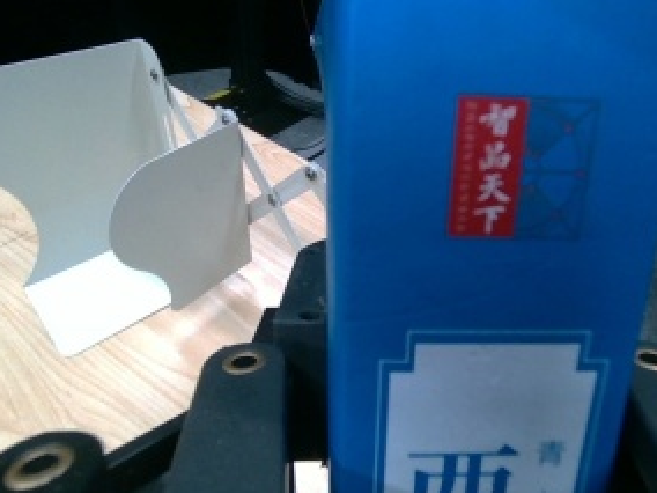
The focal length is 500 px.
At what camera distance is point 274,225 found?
1.592 ft

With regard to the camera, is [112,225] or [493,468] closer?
[493,468]

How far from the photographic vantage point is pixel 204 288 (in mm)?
402

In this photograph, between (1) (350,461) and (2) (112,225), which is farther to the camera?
(2) (112,225)

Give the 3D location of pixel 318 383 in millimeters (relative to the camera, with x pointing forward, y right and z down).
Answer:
(78, -1, 21)

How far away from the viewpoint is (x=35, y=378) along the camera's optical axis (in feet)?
1.220

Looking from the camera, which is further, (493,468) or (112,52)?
(112,52)

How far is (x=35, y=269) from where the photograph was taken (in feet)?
1.386

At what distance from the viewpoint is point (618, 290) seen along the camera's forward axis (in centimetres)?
5.2

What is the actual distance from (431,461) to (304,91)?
72.90 inches

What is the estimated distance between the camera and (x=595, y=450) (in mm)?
59

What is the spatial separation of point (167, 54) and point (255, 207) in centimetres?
133.9

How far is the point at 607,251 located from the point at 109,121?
40.0 cm

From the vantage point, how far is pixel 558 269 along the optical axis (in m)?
0.052

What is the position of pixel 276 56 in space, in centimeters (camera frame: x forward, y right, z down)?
(175.9, -17.6, -65.9)

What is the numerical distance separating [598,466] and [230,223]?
0.346m

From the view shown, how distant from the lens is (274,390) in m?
0.068
